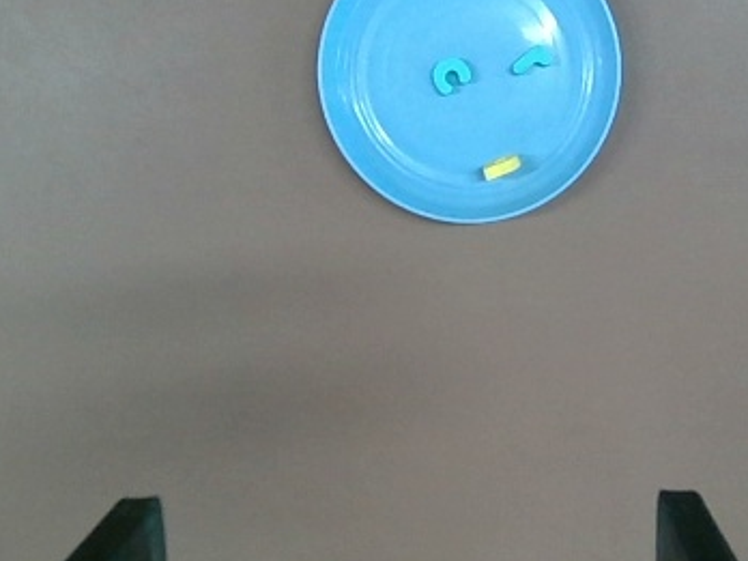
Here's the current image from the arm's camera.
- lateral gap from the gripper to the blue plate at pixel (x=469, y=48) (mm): 10 right
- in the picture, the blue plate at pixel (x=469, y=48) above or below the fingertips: above
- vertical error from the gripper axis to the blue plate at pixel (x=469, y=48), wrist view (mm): 127 up
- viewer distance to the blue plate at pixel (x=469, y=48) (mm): 557
